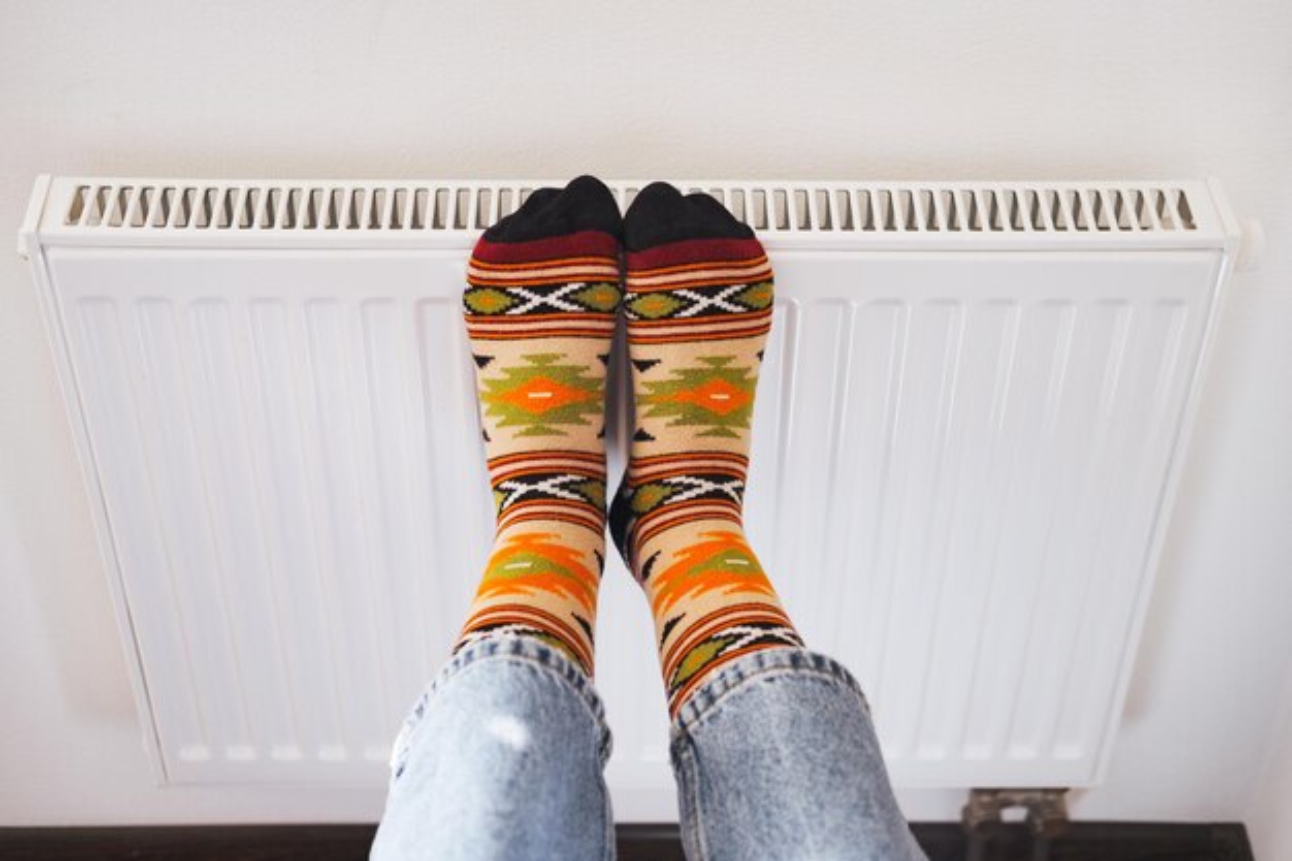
the radiator top grille at x=739, y=199 measured length - 61 cm.
object length the white radiator at x=855, y=506 - 63 cm.
